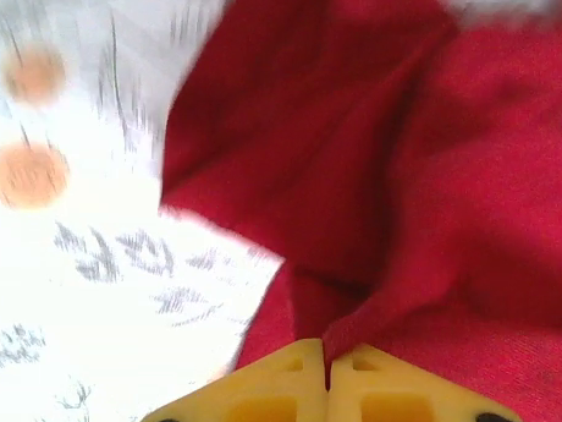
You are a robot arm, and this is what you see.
[request] What's the camera depth reading for the point at [186, 16]? Roughly is fine.
[reply] 0.19 m
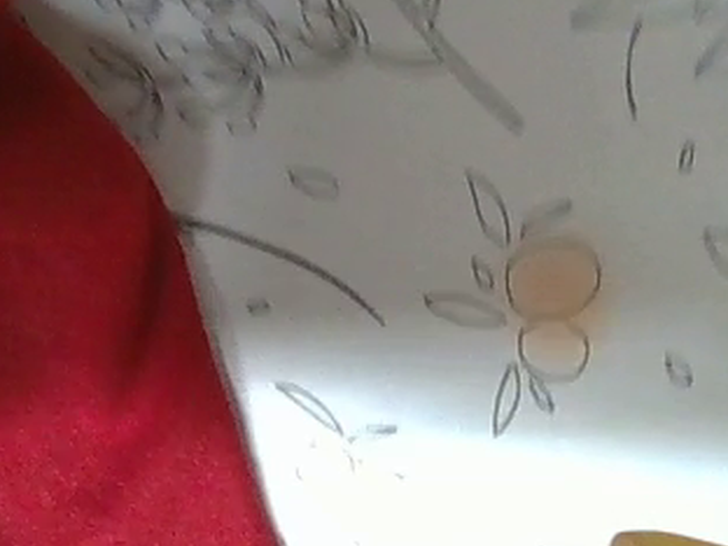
[request] What's the camera depth reading for the point at [453, 82]? Roughly is fine.
[reply] 0.12 m
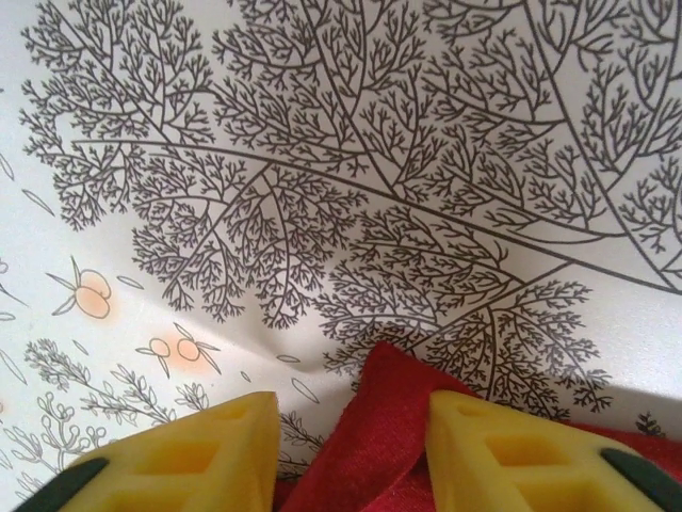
[request] What's the camera depth reading for the point at [380, 77]? Roughly is fine.
[reply] 0.07 m
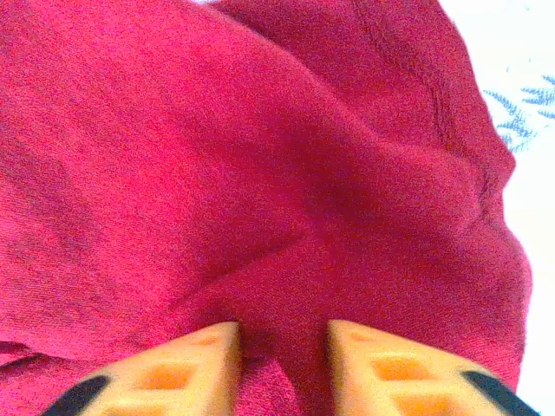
[request] What's the camera depth reading for the point at [205, 340]? Roughly is fine.
[reply] 0.08 m
